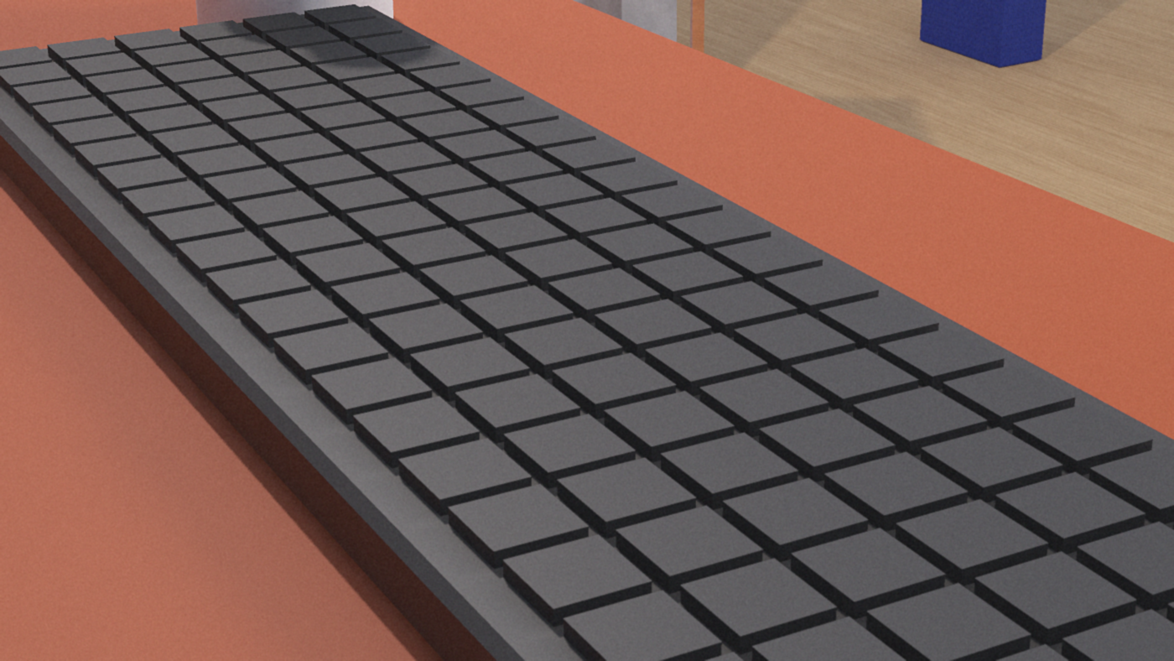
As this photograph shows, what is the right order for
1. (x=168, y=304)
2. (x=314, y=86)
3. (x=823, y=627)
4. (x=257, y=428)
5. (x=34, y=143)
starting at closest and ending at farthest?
1. (x=823, y=627)
2. (x=257, y=428)
3. (x=168, y=304)
4. (x=34, y=143)
5. (x=314, y=86)

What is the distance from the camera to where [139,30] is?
65.4 centimetres

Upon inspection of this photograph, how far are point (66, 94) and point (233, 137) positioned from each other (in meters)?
0.06

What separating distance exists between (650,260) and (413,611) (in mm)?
126

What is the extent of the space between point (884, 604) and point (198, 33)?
0.35 metres

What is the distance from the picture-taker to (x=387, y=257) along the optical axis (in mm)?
428

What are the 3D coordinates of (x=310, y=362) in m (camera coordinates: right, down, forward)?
(-0.049, 0.006, 0.371)

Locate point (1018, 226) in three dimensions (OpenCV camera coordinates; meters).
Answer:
(0.101, -0.024, 0.482)

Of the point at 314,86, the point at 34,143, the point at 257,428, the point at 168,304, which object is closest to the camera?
the point at 257,428

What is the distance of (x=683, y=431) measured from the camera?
0.34m

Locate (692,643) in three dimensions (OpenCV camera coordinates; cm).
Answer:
(1.4, 4.3, 28.2)

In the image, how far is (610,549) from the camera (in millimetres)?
307

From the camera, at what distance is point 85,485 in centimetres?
36.4

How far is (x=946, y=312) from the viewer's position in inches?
17.11

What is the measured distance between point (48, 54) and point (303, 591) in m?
0.29

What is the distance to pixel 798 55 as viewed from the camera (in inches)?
149.22

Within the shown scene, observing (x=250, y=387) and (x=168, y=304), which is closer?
(x=250, y=387)

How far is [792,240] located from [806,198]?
0.226 ft

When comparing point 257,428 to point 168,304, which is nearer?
point 257,428

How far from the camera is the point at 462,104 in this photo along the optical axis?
1.704 ft

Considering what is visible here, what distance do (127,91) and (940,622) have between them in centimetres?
31.5

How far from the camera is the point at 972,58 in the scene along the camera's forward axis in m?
3.76
